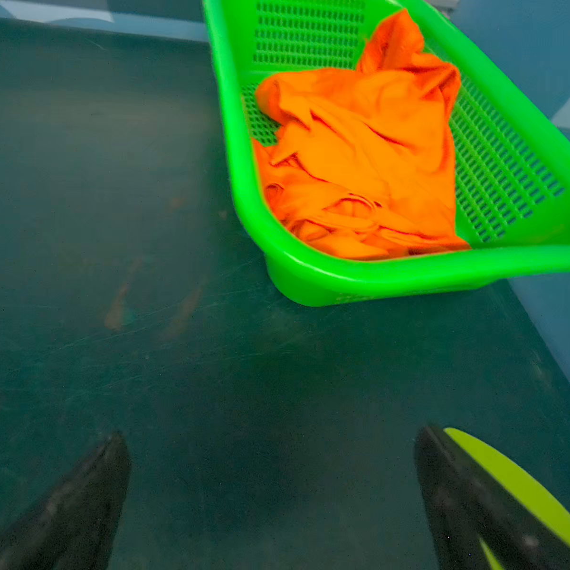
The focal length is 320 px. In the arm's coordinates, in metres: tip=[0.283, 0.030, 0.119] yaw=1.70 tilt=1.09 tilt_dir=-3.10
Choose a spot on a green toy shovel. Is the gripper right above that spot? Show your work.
Green toy shovel: at (523, 483)
Where the gripper would land: (231, 481)
Error right in the picture ≈ 0.186 m
Error up in the picture ≈ -0.001 m
Picture right, in the arm's axes = (cos(yaw), sin(yaw)) = (cos(1.70), sin(1.70)) = (-0.129, 0.992)
Picture up, in the arm's axes = (-sin(yaw), cos(yaw)) = (-0.992, -0.129)
Move = error right × picture right + error up × picture up = 0.186 × (-0.129, 0.992) + (-0.001) × (-0.992, -0.129) = (-0.023, 0.185) m
Target = tip + move = (0.283, 0.030) + (-0.023, 0.185) = (0.260, 0.215) m
Distance to move = √((-0.023)² + 0.185²) = 0.186 m
Lined up (within 0.02 m)? 0.186 ≥ 0.02, so no
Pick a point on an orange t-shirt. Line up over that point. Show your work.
Orange t-shirt: at (365, 158)
Where the gripper would land: (231, 481)
Error right in the picture ≈ 0.107 m
Error up in the picture ≈ 0.231 m
Picture right, in the arm's axes = (cos(yaw), sin(yaw)) = (cos(1.70), sin(1.70)) = (-0.129, 0.992)
Picture up, in the arm's axes = (-sin(yaw), cos(yaw)) = (-0.992, -0.129)
Move = error right × picture right + error up × picture up = 0.107 × (-0.129, 0.992) + 0.231 × (-0.992, -0.129) = (-0.243, 0.076) m
Target = tip + move = (0.283, 0.030) + (-0.243, 0.076) = (0.040, 0.106) m
Distance to move = √((-0.243)² + 0.076²) = 0.255 m
Lined up before moving (within 0.02 m)? 0.255 ≥ 0.02, so no
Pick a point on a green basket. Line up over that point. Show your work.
Green basket: at (449, 276)
Where the gripper would land: (231, 481)
Error right in the picture ≈ 0.103 m
Error up in the picture ≈ 0.080 m
Picture right, in the arm's axes = (cos(yaw), sin(yaw)) = (cos(1.70), sin(1.70)) = (-0.129, 0.992)
Picture up, in the arm's axes = (-sin(yaw), cos(yaw)) = (-0.992, -0.129)
Move = error right × picture right + error up × picture up = 0.103 × (-0.129, 0.992) + 0.080 × (-0.992, -0.129) = (-0.093, 0.092) m
Target = tip + move = (0.283, 0.030) + (-0.093, 0.092) = (0.190, 0.122) m
Distance to move = √((-0.093)² + 0.092²) = 0.131 m
Lined up before moving (within 0.02 m)? 0.131 ≥ 0.02, so no
